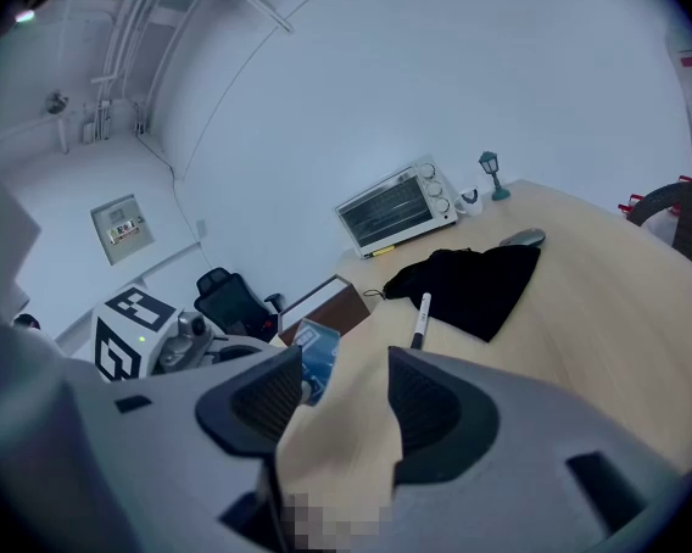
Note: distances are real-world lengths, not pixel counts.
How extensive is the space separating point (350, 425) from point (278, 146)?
122.6 centimetres

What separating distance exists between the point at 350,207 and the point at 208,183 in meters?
1.40

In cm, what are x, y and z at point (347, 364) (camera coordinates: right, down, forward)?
(0.4, 17.4, 34.6)

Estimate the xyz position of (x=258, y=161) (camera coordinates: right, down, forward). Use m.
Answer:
(-0.556, -0.723, 0.966)

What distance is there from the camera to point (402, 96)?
55.9 cm

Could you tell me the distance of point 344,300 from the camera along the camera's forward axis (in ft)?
1.37

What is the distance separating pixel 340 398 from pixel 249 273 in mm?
1629

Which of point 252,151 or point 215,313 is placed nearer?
point 252,151

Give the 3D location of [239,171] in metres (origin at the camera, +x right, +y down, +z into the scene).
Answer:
(-0.752, -0.728, 1.056)

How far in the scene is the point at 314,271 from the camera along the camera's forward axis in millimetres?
1290

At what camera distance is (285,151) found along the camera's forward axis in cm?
87.8

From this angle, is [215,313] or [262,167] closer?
[262,167]

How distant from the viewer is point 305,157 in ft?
2.84

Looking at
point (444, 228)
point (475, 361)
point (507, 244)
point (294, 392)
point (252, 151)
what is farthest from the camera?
point (252, 151)

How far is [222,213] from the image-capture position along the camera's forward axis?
1.34m

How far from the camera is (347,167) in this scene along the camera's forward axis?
0.82m

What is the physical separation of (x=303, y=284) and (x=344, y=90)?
4.147 ft

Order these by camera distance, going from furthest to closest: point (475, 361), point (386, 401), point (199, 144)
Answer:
point (199, 144)
point (386, 401)
point (475, 361)

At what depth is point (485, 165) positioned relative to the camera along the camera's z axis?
0.51m

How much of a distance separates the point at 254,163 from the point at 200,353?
125.4cm

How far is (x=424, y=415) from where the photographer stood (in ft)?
0.25

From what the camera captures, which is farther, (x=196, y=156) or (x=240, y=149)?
(x=196, y=156)

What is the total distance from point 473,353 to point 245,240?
5.251ft
